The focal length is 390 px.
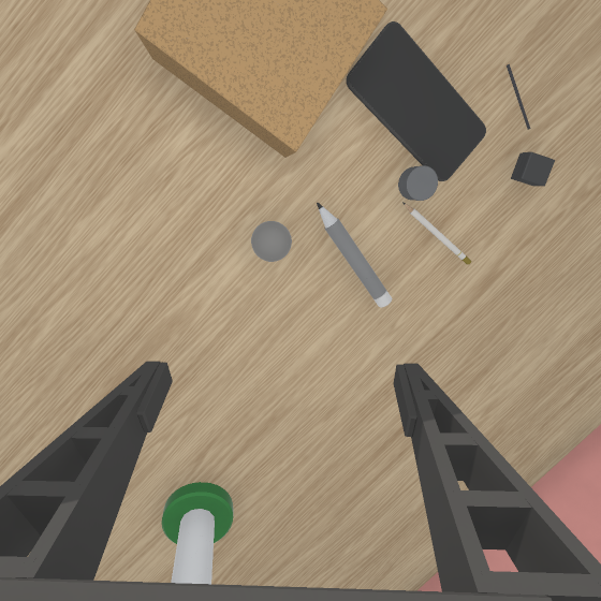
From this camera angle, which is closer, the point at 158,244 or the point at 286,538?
the point at 158,244

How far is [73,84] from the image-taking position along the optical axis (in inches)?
14.09

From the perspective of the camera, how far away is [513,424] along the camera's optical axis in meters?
0.567

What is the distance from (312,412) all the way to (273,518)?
17.3cm

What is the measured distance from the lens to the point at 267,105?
32.3cm

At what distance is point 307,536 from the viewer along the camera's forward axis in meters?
0.561

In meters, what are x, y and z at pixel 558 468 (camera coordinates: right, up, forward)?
(0.401, -0.261, 0.599)

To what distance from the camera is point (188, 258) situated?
42.0cm

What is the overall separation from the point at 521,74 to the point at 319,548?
669mm

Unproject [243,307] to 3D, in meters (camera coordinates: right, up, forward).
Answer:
(-0.066, -0.008, 0.447)

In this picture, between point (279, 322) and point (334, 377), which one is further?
point (334, 377)

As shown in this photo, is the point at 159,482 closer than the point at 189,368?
No

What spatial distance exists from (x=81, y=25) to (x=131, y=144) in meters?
0.104

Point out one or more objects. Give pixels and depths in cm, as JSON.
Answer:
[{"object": "phone", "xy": [415, 102], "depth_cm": 40.7}, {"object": "cylinder", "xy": [418, 182], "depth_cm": 41.6}, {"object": "marker", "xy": [354, 258], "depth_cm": 43.3}, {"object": "box", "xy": [261, 56], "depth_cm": 31.2}, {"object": "ball", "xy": [270, 240], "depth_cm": 38.8}, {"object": "pen", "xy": [438, 234], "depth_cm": 45.5}]

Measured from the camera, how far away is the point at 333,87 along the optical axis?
1.075 feet

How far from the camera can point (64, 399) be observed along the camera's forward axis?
0.442 meters

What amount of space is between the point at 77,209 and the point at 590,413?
29.26 inches

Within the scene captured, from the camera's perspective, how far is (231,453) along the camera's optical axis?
1.638ft
